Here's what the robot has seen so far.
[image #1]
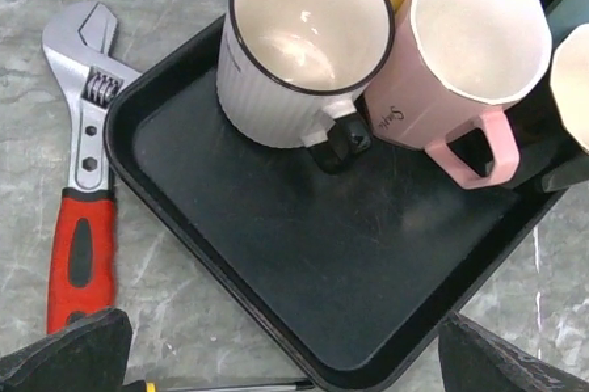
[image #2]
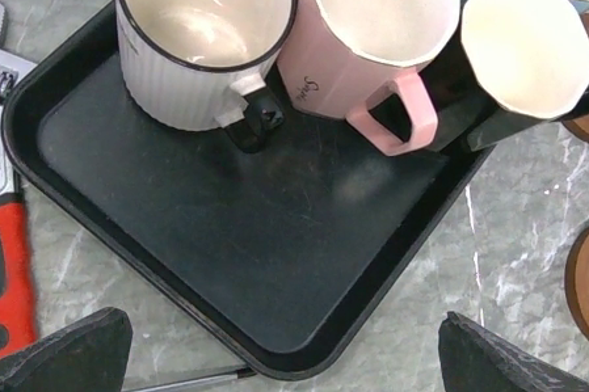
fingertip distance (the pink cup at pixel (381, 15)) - 8.4 inches.
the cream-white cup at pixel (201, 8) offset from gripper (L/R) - Left by 2.1 inches.
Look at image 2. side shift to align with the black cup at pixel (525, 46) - Right by 4.9 inches.
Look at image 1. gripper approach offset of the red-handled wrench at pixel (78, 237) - 5.2 inches.
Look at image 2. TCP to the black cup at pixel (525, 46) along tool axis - 8.0 inches.
